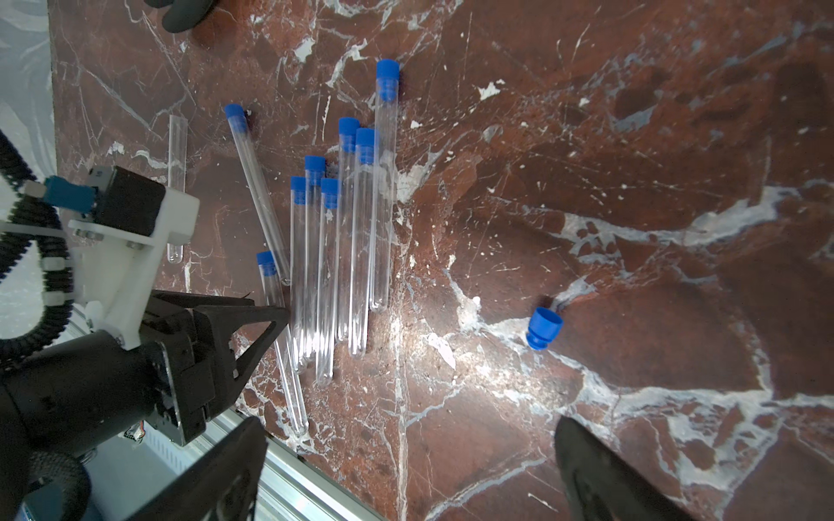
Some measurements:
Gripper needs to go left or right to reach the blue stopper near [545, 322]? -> Right
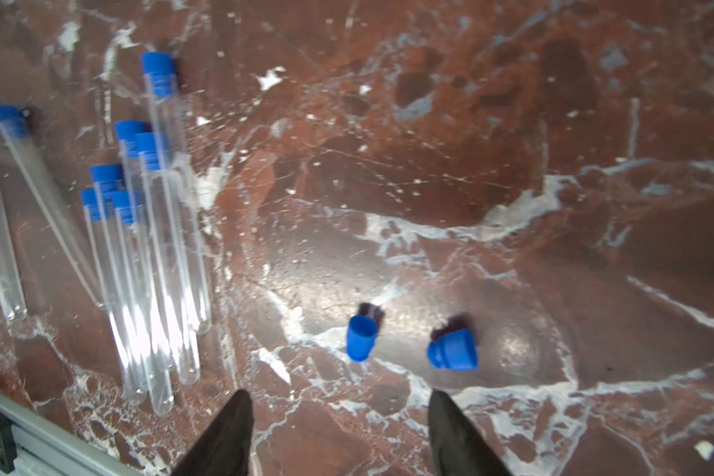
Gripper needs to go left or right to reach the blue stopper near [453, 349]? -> Right
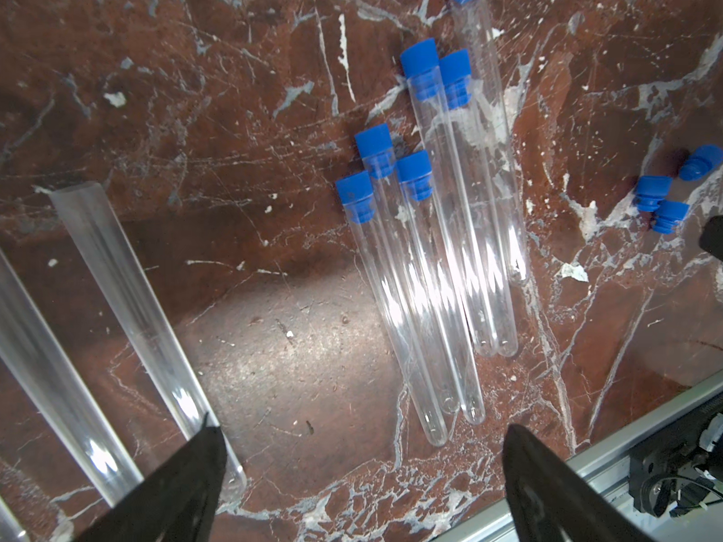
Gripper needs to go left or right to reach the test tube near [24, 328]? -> Left
